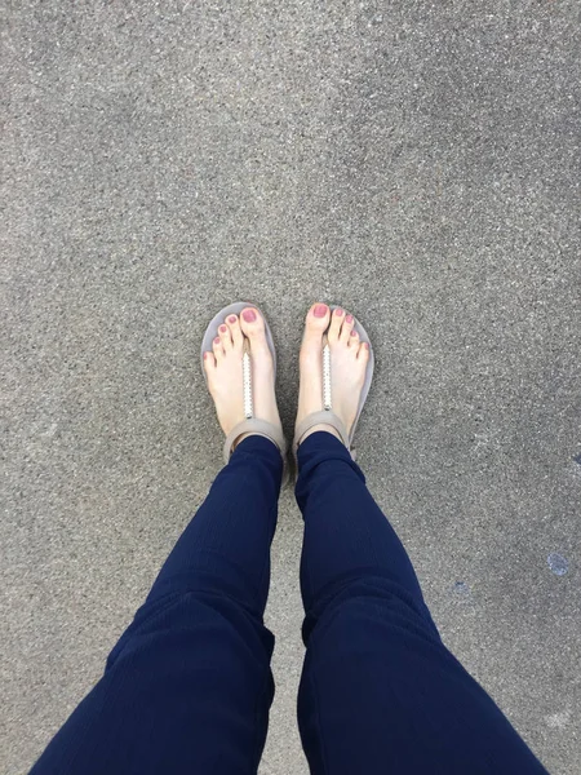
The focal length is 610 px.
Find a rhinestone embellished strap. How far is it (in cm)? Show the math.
Pixel: (247, 386)
Edge pixels: (245, 351), (249, 419)
Apparent size = √((249 - 245)² + (419 - 351)²) = 68 px
True size ≈ 8.4 cm
Distance from the camera = focal length · true size / apparent size = 610 · 8.4 / 68 = 75.4 cm
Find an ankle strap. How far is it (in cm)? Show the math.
Pixel: (256, 430)
Edge pixels: (226, 437), (282, 433)
Apparent size = √((282 - 226)² + (437 - 433)²) = 56 px
True size ≈ 6.9 cm
Distance from the camera = focal length · true size / apparent size = 610 · 6.9 / 56 = 75.2 cm
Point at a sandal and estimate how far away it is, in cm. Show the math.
Pixel: (248, 392)
Edge pixels: (229, 305), (283, 459)
Apparent size = √((283 - 229)² + (459 - 305)²) = 163 px
True size ≈ 20.1 cm
Distance from the camera = focal length · true size / apparent size = 610 · 20.1 / 163 = 75.2 cm
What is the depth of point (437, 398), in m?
0.770
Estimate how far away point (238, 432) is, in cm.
74.1
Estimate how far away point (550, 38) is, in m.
0.708
